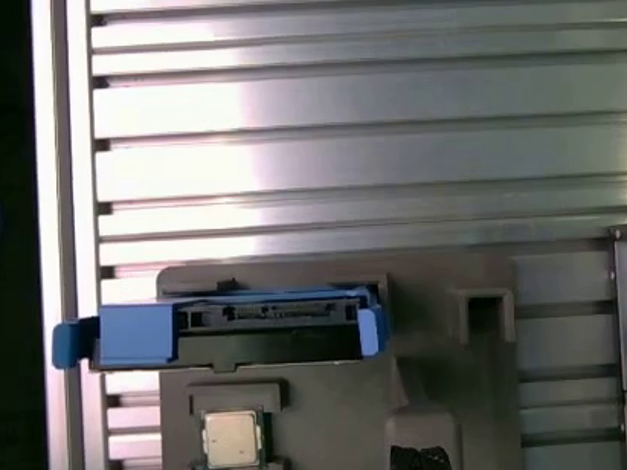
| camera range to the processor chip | 14 inches |
